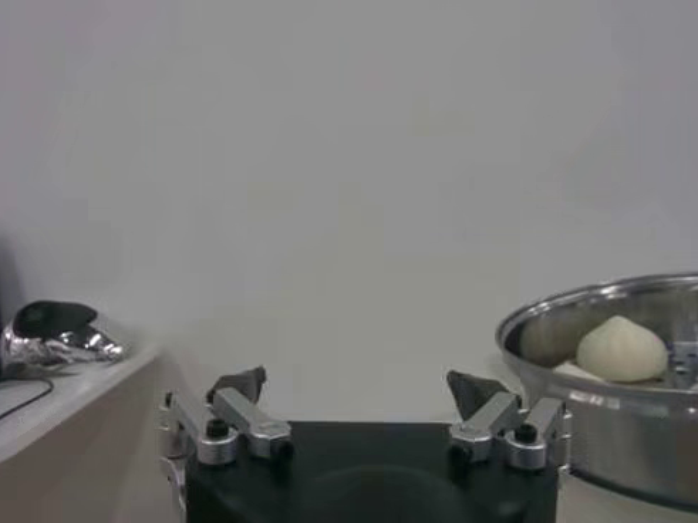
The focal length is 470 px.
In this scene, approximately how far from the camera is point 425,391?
0.729 meters

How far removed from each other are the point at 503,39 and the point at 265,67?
0.353 meters

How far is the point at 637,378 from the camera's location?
1.420 ft

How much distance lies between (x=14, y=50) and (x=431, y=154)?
0.678 metres

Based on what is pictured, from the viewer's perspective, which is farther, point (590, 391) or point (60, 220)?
point (60, 220)

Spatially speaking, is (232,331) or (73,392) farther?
(232,331)

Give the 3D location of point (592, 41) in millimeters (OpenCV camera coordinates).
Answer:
(346, -312, 676)

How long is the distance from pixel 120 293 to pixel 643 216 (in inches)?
31.84

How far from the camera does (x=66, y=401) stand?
515 mm

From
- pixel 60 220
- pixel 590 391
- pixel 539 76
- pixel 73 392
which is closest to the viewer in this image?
pixel 590 391

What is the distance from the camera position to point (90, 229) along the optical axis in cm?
74.5

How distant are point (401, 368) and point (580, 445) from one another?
0.434 meters

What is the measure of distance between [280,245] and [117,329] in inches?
11.30

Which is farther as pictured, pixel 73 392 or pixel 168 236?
pixel 168 236

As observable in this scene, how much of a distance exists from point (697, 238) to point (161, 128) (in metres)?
0.813

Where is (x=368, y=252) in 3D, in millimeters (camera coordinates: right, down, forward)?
(30, -14, 720)

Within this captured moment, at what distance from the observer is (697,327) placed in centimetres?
46.1

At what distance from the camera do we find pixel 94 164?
737 mm

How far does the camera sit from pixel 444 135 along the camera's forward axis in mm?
700

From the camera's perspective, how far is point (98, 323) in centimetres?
67.2

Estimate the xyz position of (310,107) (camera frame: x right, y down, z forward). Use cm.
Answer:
(-5.8, -23.2, 71.0)

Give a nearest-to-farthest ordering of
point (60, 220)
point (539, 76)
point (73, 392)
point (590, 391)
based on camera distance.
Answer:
point (590, 391), point (73, 392), point (539, 76), point (60, 220)

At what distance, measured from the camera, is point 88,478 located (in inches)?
30.45
